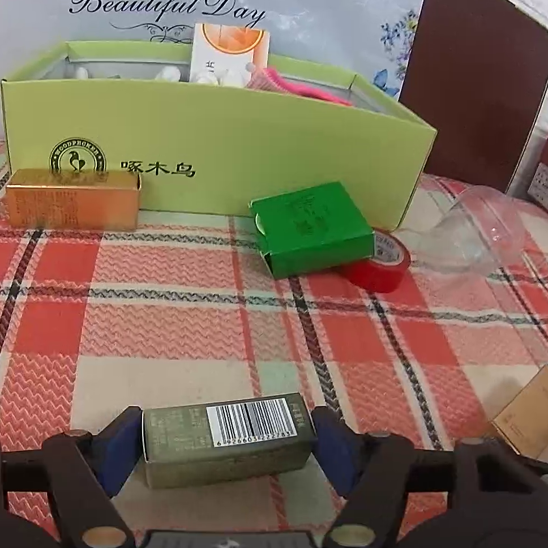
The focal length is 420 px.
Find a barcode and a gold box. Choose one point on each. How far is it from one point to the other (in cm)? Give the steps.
Barcode: at (256, 420), depth ≈ 13.7 cm
Gold box: at (42, 198), depth ≈ 22.3 cm
Gap across the image ≈ 15.6 cm
Depth gap = 22.3 - 13.7 = 8.6 cm
Distance = sqrt(gap across the image^2 + depth gap^2) = sqrt(15.6^2 + 8.6^2) = 17.8 cm
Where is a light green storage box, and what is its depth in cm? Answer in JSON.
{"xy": [206, 147], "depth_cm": 23.8}
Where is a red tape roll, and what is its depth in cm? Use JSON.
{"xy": [382, 273], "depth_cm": 23.9}
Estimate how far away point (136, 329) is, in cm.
19.7
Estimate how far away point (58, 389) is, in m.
0.17
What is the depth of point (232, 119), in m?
0.23
